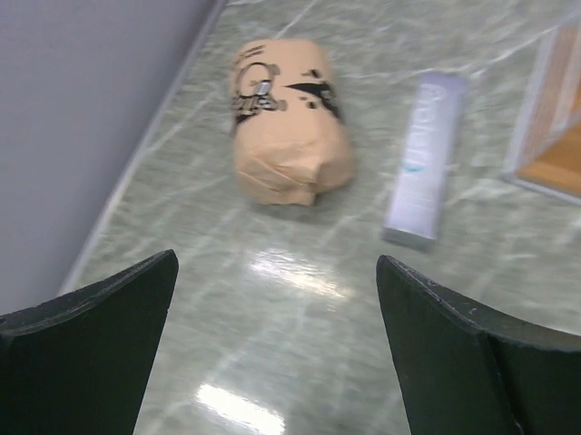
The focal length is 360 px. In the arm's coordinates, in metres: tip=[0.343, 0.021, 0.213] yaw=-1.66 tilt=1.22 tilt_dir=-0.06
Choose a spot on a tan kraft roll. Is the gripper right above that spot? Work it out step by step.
Tan kraft roll: at (293, 153)
Spot straight below the gripper: (298, 308)
Offset right in the image ~ 0.001 m
Offset up in the image ~ 0.103 m
Image right, in the arm's axes = (cos(yaw), sin(yaw)) = (cos(-1.66), sin(-1.66)) = (-0.089, -0.996)
Image up, in the arm's axes = (-sin(yaw), cos(yaw)) = (0.996, -0.089)
Move = offset right * image right + offset up * image up = 0.001 * (-0.089, -0.996) + 0.103 * (0.996, -0.089) = (0.102, -0.010) m
Target = tip + move = (0.343, 0.021) + (0.102, -0.010) = (0.445, 0.011) m
Length of the move = sqrt(0.102**2 + (-0.010)**2) = 0.102 m
Lined up (within 0.02 m)? 0.102 >= 0.02, so no
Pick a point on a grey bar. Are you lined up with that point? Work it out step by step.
Grey bar: at (412, 217)
Spot straight below the gripper: (298, 308)
Offset right in the image ~ 0.102 m
Offset up in the image ~ 0.074 m
Image right, in the arm's axes = (cos(yaw), sin(yaw)) = (cos(-1.66), sin(-1.66)) = (-0.089, -0.996)
Image up, in the arm's axes = (-sin(yaw), cos(yaw)) = (0.996, -0.089)
Move = offset right * image right + offset up * image up = 0.102 * (-0.089, -0.996) + 0.074 * (0.996, -0.089) = (0.065, -0.108) m
Target = tip + move = (0.343, 0.021) + (0.065, -0.108) = (0.408, -0.087) m
Length of the move = sqrt(0.065**2 + (-0.108)**2) = 0.126 m
Lined up (within 0.02 m)? 0.126 >= 0.02, so no
